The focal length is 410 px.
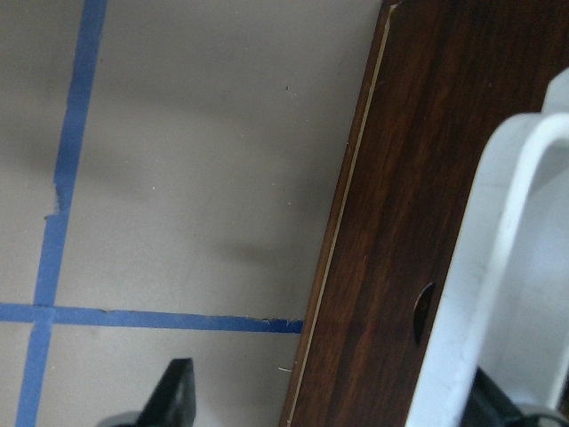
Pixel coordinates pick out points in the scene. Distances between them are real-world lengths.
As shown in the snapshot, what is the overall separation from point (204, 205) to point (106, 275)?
0.07m

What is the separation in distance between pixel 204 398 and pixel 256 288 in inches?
3.18

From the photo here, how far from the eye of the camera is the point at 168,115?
227 mm

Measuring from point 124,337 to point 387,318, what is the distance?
0.15 m

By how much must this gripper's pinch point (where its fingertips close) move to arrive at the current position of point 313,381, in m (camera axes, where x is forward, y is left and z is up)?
(0.111, -0.005, -0.052)

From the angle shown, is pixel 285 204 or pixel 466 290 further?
pixel 285 204

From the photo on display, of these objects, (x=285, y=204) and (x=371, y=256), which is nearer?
(x=371, y=256)

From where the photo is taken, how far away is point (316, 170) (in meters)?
0.27

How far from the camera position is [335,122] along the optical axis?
0.885ft

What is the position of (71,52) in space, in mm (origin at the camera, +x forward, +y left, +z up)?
(202, 108, 79)

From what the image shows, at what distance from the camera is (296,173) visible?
0.27 meters

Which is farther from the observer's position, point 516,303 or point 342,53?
point 342,53

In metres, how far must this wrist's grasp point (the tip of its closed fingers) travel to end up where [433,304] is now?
0.07

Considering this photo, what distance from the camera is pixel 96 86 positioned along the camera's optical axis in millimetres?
210

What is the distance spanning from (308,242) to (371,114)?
0.305ft

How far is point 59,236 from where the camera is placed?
0.22 meters

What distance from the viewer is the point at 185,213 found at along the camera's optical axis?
9.51 inches

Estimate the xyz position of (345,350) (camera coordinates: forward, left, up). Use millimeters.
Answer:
(244, -33, -83)

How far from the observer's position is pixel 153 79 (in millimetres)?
220

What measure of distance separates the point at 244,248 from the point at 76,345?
4.32 inches

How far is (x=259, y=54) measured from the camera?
24.0 centimetres

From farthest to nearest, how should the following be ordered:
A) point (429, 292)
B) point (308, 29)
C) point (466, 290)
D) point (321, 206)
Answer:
point (321, 206), point (308, 29), point (429, 292), point (466, 290)

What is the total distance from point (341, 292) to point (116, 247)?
135 mm

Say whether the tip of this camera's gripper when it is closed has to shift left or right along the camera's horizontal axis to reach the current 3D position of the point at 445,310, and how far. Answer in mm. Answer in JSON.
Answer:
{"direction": "right", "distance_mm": 36}

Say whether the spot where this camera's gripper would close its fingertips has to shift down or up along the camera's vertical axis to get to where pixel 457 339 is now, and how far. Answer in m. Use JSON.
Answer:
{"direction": "up", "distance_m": 0.023}

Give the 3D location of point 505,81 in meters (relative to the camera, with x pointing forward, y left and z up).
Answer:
(0.171, -0.090, 0.054)

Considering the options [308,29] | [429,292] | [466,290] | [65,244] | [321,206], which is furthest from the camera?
[321,206]
